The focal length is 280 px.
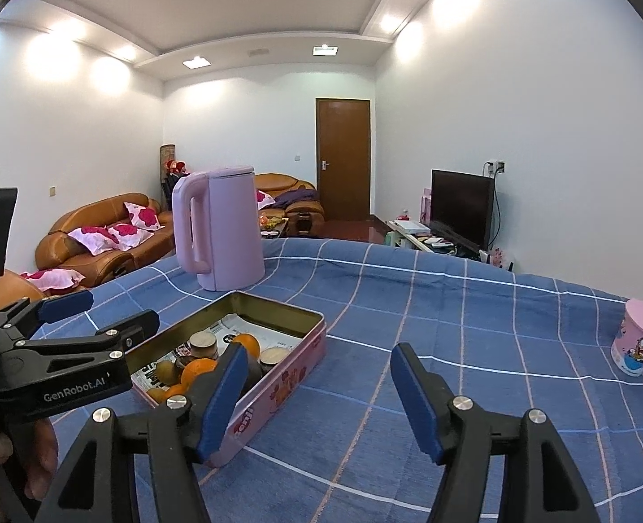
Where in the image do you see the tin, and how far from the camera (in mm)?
(287,374), 243 mm

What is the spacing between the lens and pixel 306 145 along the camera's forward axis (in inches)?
161.05

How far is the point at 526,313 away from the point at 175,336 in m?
0.504

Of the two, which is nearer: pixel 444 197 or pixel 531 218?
pixel 531 218

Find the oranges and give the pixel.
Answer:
(198,366)

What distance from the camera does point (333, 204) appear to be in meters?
4.440

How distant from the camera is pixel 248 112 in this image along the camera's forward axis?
382.9 centimetres

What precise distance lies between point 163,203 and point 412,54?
3.951 meters

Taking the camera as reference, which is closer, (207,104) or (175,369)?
(175,369)

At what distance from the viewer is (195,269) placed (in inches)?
16.78

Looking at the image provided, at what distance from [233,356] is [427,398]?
0.243ft

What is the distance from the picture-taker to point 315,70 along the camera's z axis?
3.706 metres

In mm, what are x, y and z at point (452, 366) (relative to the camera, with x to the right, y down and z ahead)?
(153, 120, 279)

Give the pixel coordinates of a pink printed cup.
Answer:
[638,345]

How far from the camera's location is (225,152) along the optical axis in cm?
399.0

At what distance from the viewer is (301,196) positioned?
3.624 m

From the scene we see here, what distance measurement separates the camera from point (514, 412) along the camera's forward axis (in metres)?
0.198

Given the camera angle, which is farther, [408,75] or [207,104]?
[207,104]

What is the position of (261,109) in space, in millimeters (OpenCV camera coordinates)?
(-937, -2423, 3842)

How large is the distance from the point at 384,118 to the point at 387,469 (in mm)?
4196
